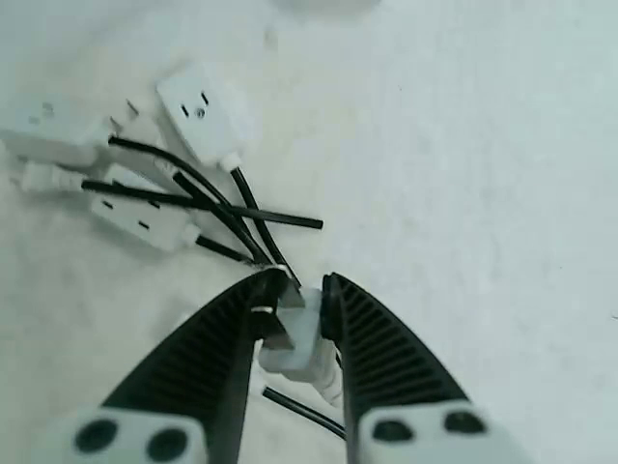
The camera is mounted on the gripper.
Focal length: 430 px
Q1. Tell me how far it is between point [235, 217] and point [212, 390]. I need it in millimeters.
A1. 144

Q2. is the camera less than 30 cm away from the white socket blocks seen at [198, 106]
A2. Yes.

